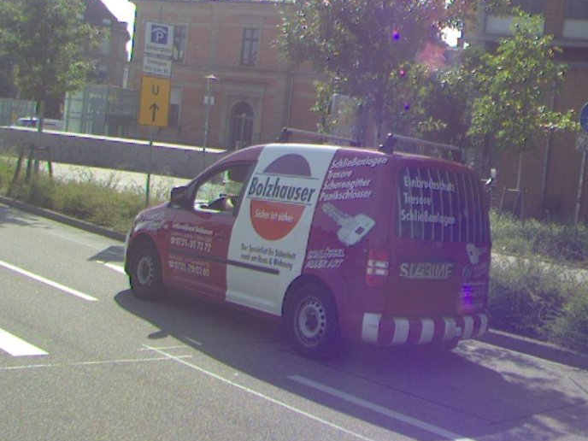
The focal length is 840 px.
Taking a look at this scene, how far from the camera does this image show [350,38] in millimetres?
11093

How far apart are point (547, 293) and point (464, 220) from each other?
2814 mm

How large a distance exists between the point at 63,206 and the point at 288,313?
11.2 m

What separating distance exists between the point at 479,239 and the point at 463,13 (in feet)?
14.8

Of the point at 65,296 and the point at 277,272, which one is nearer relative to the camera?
the point at 277,272

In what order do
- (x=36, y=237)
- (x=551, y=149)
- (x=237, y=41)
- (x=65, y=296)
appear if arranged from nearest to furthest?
(x=65, y=296) < (x=36, y=237) < (x=551, y=149) < (x=237, y=41)

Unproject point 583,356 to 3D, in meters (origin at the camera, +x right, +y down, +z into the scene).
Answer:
(2.78, 1.26, 7.86)

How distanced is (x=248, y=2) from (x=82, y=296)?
4896 centimetres

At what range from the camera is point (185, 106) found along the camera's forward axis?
5960 centimetres

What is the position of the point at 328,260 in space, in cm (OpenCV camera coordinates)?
(30, 32, 700)

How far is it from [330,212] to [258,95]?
49587 mm

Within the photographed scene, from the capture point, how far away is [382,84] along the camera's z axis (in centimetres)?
1121

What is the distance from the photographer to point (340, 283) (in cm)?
687

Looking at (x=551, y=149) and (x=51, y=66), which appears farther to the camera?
(x=551, y=149)

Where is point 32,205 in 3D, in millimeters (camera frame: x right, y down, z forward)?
(-5212, -304, 18068)

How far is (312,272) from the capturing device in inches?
279

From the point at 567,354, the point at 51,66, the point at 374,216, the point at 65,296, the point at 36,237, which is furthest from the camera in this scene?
the point at 51,66

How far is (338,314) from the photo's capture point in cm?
702

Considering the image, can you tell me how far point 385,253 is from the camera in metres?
6.61

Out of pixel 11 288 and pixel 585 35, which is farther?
pixel 585 35

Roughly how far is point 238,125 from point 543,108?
42240 millimetres

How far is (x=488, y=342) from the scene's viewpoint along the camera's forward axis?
7135mm

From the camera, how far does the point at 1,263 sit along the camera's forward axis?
10.6m
